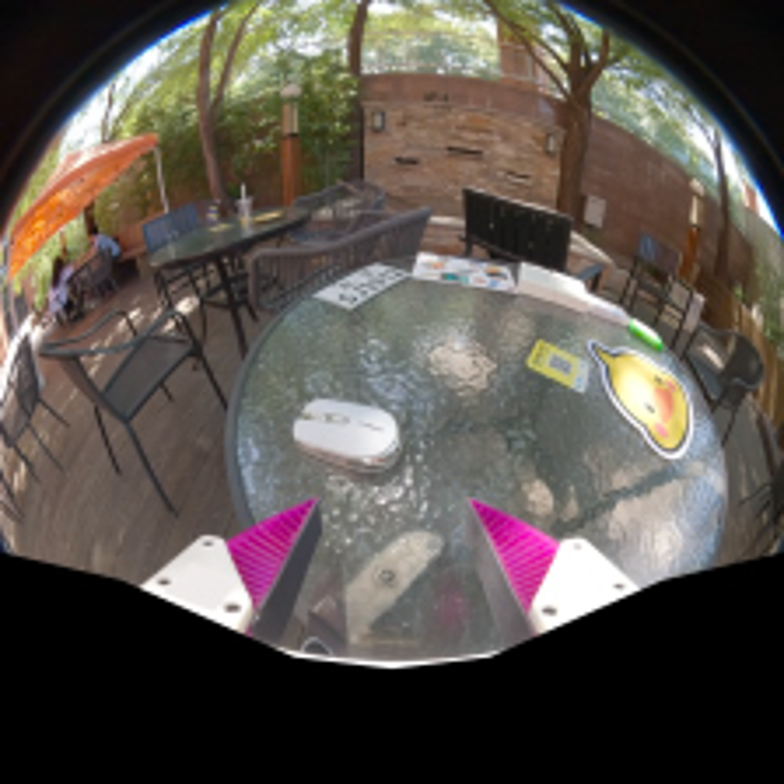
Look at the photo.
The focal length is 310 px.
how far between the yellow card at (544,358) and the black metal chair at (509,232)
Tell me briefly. About 83.6 centimetres.
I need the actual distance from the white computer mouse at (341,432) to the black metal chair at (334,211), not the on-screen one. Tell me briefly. The distance is about 230.7 centimetres.
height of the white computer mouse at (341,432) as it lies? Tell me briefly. It stands 2.5 centimetres high.
